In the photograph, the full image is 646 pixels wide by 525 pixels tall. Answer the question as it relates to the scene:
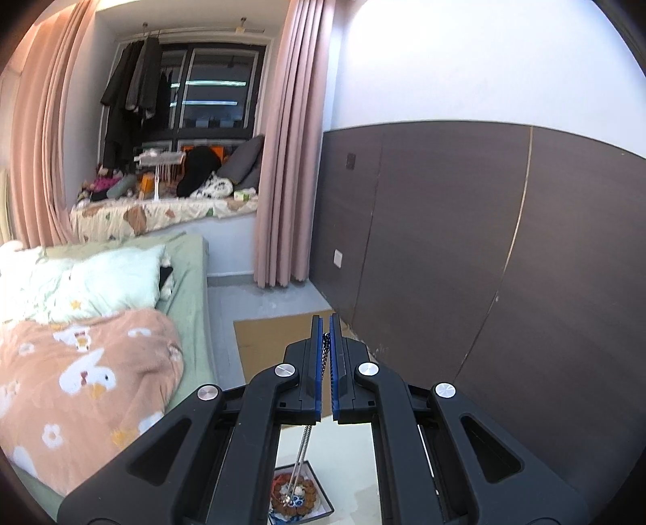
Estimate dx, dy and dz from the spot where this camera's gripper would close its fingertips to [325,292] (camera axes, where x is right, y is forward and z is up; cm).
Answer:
(1.4, 171.2, -21.4)

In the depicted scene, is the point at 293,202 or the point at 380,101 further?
the point at 293,202

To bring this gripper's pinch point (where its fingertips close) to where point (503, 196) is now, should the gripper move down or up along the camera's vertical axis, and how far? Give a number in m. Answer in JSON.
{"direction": "up", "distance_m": 0.233}

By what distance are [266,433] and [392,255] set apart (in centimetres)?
115.7

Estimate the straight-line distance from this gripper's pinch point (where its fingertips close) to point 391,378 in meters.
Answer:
0.063

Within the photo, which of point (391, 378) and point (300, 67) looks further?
point (300, 67)

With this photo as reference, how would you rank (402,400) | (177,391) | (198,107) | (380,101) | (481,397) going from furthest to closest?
1. (198,107)
2. (380,101)
3. (481,397)
4. (177,391)
5. (402,400)

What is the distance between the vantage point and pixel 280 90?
4.321 feet

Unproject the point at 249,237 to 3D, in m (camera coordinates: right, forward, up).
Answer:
(-0.555, 1.803, 0.164)

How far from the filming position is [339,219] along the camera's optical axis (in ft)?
5.204

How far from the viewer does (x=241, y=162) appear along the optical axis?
182.7cm

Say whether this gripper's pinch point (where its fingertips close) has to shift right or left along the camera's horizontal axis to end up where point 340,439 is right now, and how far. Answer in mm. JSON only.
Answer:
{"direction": "right", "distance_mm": 37}

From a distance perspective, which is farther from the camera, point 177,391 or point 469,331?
point 469,331

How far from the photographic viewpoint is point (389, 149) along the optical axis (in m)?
1.105

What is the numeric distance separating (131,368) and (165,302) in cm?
41.0

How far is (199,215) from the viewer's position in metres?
1.575

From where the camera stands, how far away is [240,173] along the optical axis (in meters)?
1.800

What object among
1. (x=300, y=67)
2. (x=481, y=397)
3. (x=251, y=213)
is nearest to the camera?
(x=481, y=397)

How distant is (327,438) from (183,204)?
1.652m

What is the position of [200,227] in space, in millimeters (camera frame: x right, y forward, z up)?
(-878, 1613, 228)

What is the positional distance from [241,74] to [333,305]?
256.1 cm

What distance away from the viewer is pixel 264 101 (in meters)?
2.008

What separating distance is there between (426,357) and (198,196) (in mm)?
1796

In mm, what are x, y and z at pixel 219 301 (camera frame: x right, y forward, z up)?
(-740, 1643, -304)

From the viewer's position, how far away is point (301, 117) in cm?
146.4

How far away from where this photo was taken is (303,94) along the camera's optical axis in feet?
4.582

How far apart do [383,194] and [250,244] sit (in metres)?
1.091
